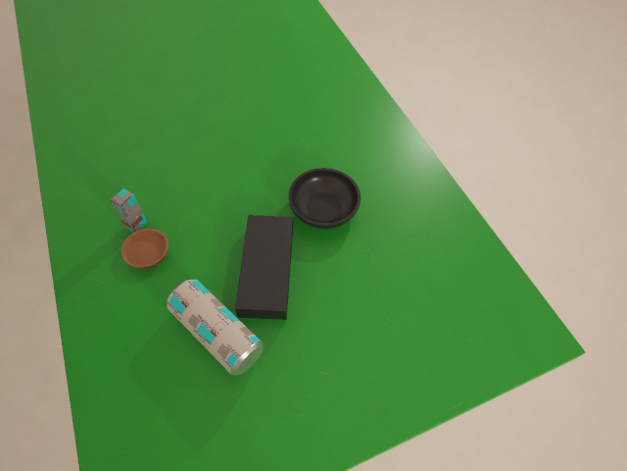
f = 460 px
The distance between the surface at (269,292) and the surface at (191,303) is 10.2 centimeters.
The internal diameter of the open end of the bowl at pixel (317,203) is 10.2 centimeters.
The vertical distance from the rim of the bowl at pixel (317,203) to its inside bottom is 2.8 centimeters.
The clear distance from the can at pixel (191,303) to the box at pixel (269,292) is 0.7 centimeters.
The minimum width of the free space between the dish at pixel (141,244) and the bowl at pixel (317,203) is 18.8 centimeters.
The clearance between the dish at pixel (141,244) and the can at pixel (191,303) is 7.0 centimeters.
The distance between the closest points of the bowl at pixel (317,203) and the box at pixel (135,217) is 21.8 centimeters.
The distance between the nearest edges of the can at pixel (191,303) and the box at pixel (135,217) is 14.0 centimeters.
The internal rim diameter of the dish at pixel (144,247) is 6.0 centimeters.
